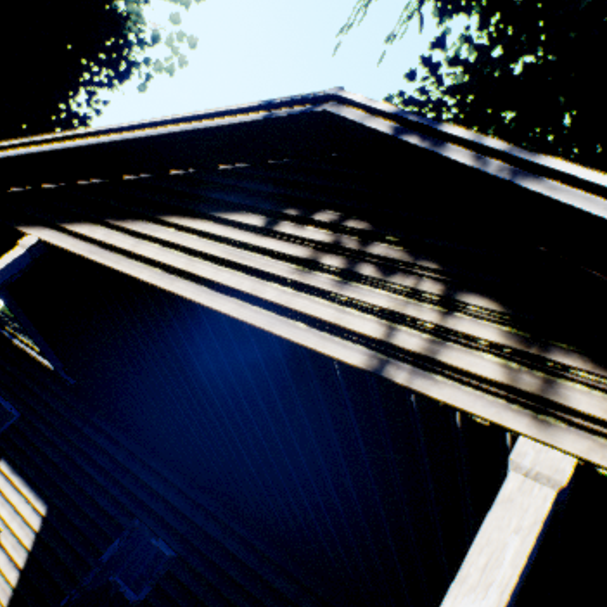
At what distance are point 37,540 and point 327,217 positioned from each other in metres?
7.63

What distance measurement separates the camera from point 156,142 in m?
5.47

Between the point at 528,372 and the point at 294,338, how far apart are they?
1.34 m

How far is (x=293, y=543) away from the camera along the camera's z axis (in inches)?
286

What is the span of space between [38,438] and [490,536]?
389 inches

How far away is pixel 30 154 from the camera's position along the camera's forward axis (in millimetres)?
6002

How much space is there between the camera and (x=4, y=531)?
8977mm

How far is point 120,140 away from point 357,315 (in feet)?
11.4

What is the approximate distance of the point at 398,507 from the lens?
4308 mm

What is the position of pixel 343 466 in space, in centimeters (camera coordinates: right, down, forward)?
(28, 124, 444)

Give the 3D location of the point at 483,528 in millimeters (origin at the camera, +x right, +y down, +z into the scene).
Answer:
(749, 951, 2551)

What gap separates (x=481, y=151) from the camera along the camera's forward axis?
3661 mm

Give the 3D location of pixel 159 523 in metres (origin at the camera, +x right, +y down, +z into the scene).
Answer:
(-2.23, 3.34, 8.52)

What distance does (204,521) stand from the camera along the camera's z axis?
8.39 m

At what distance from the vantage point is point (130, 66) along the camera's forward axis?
2914 centimetres

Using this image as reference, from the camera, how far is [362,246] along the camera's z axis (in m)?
4.13

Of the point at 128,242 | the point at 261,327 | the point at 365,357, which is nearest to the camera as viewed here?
the point at 365,357

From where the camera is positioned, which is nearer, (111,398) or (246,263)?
(246,263)

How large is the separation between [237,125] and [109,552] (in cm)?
673

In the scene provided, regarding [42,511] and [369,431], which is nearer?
[369,431]

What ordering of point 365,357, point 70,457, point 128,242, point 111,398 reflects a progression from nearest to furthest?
1. point 365,357
2. point 128,242
3. point 111,398
4. point 70,457

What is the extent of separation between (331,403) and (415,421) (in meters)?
0.70

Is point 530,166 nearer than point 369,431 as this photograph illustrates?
Yes
